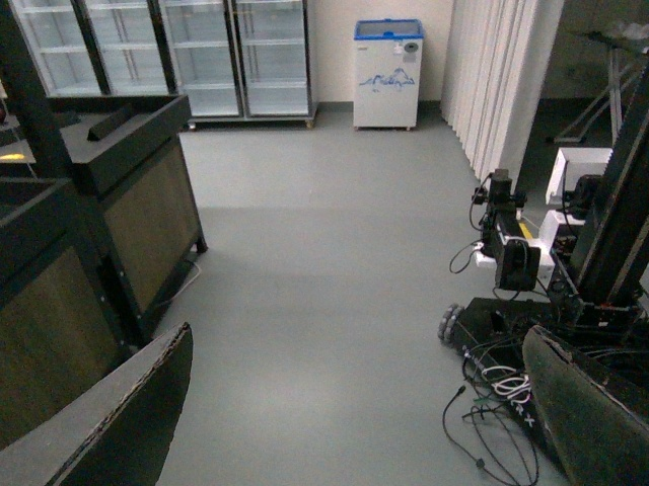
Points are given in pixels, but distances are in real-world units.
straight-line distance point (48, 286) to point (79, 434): 103 cm
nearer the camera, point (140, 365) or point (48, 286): Point (140, 365)
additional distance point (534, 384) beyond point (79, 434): 3 cm
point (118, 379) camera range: 8 cm
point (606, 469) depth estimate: 8 cm
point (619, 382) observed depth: 8 cm
